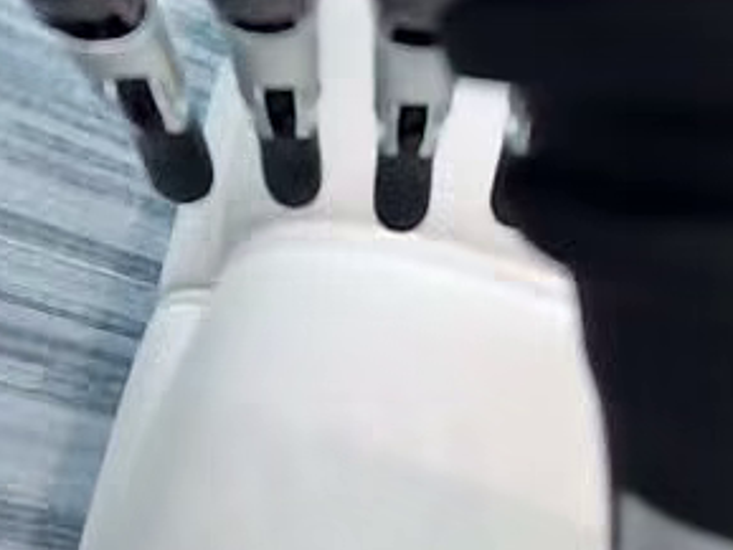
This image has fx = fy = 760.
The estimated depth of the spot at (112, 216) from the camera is 598 millimetres.
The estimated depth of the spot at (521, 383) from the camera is 242 millimetres.
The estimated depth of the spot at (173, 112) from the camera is 162 millimetres.
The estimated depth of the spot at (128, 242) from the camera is 598 millimetres.
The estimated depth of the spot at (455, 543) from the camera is 223 millimetres.
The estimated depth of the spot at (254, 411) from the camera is 243 millimetres.
